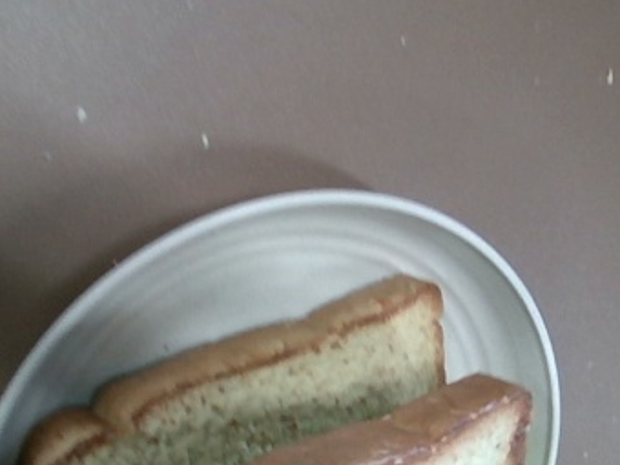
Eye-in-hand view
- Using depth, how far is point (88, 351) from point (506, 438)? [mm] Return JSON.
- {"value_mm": 120}
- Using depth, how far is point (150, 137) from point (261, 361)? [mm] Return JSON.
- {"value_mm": 71}
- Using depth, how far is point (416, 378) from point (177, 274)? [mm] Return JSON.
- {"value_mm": 85}
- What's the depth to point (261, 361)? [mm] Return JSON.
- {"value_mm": 201}
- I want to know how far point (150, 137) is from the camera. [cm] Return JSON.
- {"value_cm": 20.0}
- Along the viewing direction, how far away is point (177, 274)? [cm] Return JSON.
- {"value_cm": 19.8}
